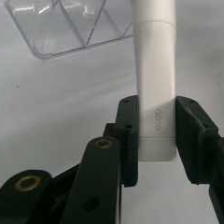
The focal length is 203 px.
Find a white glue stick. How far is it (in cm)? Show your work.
Pixel: (157, 70)
Endpoints: (137, 81), (175, 79)
Size in pixels = √((175 − 137)² + (81 − 79)²) = 38 px
Real size ≈ 1.9 cm
Depth = focal length × real size ÷ size in pixels = 203 × 1.9 ÷ 38 = 10.2 cm
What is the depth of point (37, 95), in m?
0.148
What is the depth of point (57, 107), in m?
0.152
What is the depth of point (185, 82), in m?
0.231
